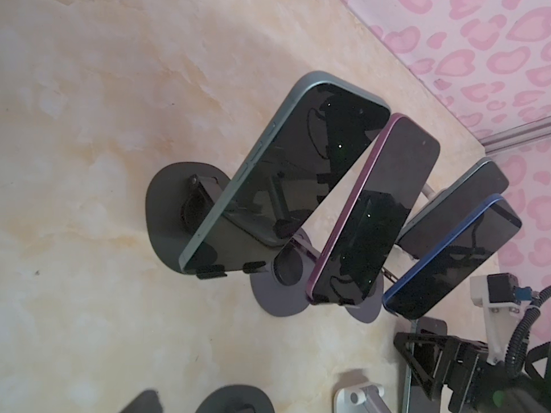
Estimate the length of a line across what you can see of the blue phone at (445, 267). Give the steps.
Actual span ≈ 14.6 cm
Edges: (395, 313), (511, 207)
Span in pixels = √((511 − 395)² + (313 − 207)²) = 157 px
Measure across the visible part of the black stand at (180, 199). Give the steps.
Actual span ≈ 7.3 cm
Edges: (155, 251), (199, 162)
Span in pixels = √((199 − 155)² + (251 − 162)²) = 99 px
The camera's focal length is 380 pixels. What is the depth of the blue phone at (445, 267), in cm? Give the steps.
Distance = focal length × actual span / span in pixels = 380 × 14.6 / 157 = 35.3 cm
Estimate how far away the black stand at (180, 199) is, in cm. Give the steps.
Distance = focal length × actual span / span in pixels = 380 × 7.3 / 99 = 28.0 cm
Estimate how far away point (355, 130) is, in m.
0.211
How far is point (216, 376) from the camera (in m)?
0.284
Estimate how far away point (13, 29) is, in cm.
23.2
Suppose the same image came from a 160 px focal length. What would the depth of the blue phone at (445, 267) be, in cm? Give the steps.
Distance = focal length × actual span / span in pixels = 160 × 14.6 / 157 = 14.9 cm
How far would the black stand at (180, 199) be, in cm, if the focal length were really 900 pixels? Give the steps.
Distance = focal length × actual span / span in pixels = 900 × 7.3 / 99 = 66.4 cm
